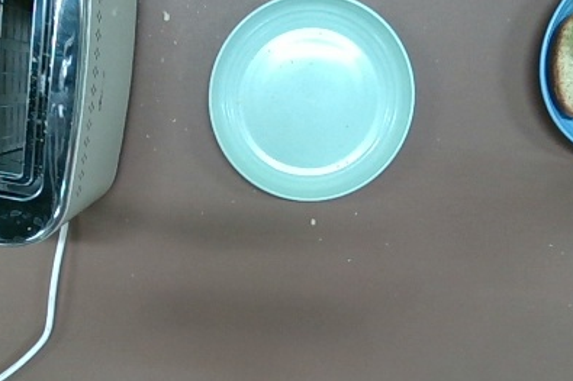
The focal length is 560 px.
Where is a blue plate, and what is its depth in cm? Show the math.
Pixel: (311, 83)
Edge pixels: (209, 97), (414, 97)
Size in the image = 414 − 209 = 205 px
True size ≈ 19.9 cm
Depth = focal length × true size / size in the image = 560 × 19.9 / 205 = 54.4 cm
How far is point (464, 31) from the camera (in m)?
0.552
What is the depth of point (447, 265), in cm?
61.0
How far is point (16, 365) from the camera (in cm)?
63.5
